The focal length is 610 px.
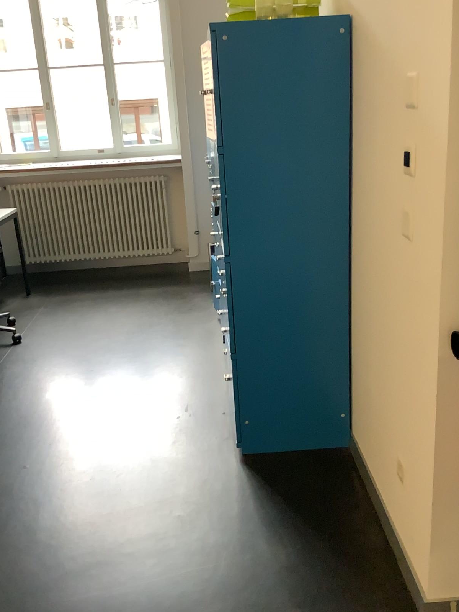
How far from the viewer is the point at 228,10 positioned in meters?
2.40

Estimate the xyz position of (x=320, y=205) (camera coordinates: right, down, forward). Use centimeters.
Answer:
(35, -39, 235)

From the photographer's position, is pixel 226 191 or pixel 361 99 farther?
pixel 226 191

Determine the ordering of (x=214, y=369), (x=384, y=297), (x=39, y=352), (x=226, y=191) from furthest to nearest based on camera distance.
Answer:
(x=39, y=352)
(x=214, y=369)
(x=226, y=191)
(x=384, y=297)

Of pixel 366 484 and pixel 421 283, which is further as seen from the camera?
pixel 366 484

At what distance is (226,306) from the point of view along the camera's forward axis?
247 cm

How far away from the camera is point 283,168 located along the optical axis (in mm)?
2298

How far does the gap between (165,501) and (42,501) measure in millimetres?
494

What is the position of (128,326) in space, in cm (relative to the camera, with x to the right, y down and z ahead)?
(-70, 14, 427)

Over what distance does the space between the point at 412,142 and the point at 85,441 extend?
2009 millimetres

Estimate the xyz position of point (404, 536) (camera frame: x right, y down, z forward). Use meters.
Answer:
(0.53, 0.69, 1.87)

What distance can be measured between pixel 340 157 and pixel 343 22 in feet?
1.55

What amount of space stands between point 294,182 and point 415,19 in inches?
34.9

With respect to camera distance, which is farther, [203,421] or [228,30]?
[203,421]

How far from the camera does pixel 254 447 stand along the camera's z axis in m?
2.67

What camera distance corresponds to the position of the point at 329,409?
266 centimetres

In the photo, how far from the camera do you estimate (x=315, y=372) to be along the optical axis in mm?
2587

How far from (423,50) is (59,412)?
2.45 m

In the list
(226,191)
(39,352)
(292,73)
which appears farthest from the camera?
(39,352)

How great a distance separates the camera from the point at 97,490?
250cm

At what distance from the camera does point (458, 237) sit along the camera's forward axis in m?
1.45

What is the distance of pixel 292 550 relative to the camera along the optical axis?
6.94 feet

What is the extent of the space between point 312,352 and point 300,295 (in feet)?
0.85
